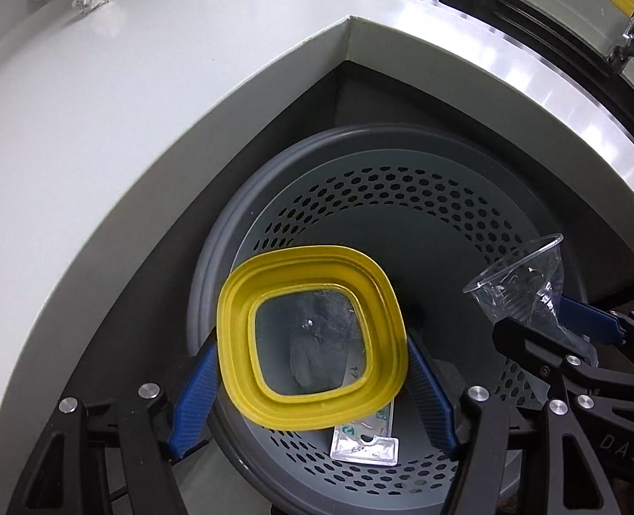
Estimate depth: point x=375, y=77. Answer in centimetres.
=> roughly 17.9 centimeters
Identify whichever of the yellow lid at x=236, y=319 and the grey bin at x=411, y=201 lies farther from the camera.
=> the grey bin
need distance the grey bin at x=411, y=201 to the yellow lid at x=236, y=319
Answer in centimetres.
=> roughly 19.6 centimeters
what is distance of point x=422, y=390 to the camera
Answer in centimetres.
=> roughly 8.7 centimeters
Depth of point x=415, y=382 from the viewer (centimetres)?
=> roughly 9.4 centimeters
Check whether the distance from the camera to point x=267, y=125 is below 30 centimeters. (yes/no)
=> yes
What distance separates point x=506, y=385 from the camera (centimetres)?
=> roughly 20.3 centimeters
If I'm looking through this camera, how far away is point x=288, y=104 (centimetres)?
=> roughly 14.9 centimeters
